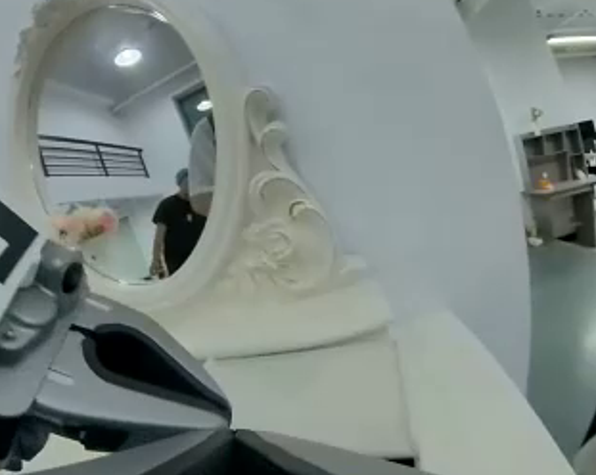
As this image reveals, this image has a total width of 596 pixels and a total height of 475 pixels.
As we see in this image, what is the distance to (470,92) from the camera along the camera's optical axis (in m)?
0.447

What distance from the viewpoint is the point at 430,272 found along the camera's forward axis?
485 mm

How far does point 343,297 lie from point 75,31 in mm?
747

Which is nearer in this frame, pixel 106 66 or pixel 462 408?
pixel 462 408

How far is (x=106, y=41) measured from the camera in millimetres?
465

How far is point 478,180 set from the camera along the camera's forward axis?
464mm

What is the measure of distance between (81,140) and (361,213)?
1.980 feet

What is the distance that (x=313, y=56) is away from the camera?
0.447 metres

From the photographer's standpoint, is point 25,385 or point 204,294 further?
point 204,294

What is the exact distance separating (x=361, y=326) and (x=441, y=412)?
130mm

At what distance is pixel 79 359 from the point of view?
103mm

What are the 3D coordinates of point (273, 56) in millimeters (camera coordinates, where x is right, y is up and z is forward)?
(-31, 297, 448)

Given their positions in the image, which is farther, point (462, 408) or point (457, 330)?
point (457, 330)

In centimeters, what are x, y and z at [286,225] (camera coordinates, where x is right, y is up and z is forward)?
(-1.7, 2.0, 45.7)

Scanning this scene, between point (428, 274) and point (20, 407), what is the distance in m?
0.530

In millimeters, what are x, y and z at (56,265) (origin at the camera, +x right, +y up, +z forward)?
(-113, -10, 107)

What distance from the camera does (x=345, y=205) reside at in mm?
479

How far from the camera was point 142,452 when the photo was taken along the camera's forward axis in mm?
66

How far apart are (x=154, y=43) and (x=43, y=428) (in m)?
0.617

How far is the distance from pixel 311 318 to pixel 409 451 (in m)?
0.241

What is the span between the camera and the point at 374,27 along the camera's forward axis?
439 millimetres

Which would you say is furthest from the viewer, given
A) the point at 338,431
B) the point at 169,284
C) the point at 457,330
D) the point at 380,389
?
the point at 169,284

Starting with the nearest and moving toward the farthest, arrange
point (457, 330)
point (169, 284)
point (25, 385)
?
point (25, 385), point (457, 330), point (169, 284)
